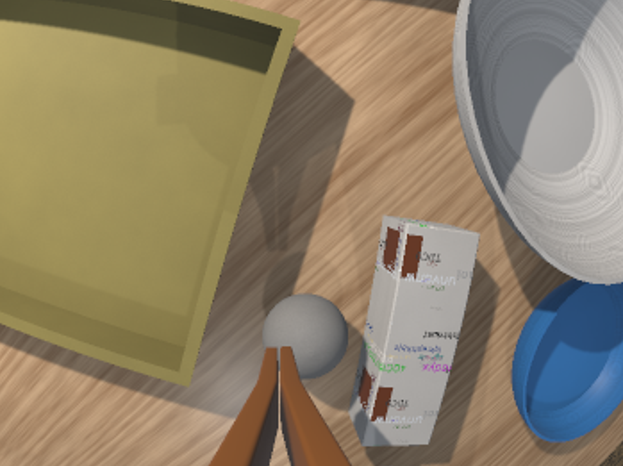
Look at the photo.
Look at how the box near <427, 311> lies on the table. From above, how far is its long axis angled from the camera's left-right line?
about 83°
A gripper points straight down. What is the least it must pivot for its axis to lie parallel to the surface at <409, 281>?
about 89°
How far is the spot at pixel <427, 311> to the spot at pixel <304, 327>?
about 6 cm
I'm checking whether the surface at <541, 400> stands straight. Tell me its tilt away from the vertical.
about 89°
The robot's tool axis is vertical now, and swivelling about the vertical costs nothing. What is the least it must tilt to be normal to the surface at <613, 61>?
about 38°
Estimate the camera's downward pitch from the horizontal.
about 79°
